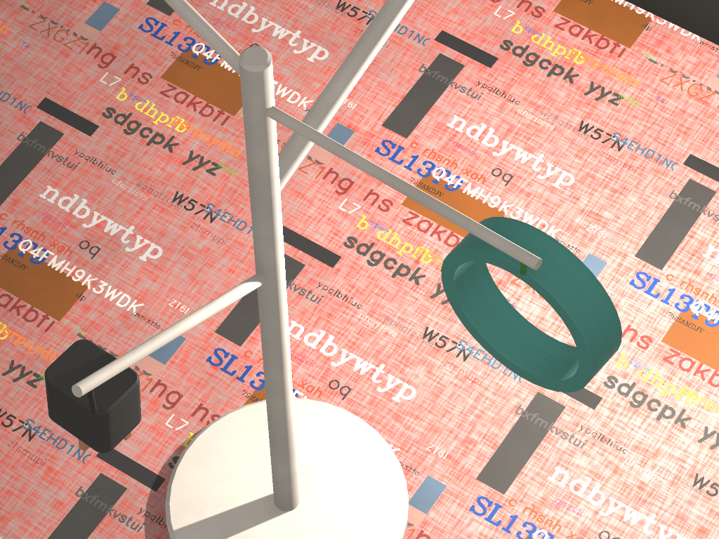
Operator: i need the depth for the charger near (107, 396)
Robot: 1.24 meters
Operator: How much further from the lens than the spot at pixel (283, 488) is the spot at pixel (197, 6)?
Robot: 0.27 meters
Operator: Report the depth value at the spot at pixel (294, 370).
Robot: 1.61 meters
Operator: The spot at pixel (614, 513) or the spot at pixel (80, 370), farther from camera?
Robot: The spot at pixel (614, 513)
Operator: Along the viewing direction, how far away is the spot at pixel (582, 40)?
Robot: 1.76 meters
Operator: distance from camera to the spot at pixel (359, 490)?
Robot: 1.54 meters
